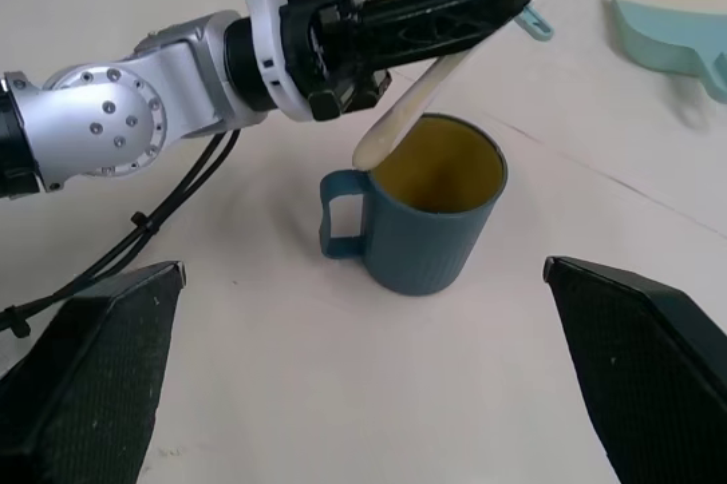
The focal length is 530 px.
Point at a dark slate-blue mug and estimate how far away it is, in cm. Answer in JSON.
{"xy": [418, 221], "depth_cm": 28.0}
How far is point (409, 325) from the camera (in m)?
0.34
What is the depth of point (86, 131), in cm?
23.8
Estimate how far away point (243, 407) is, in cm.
30.2
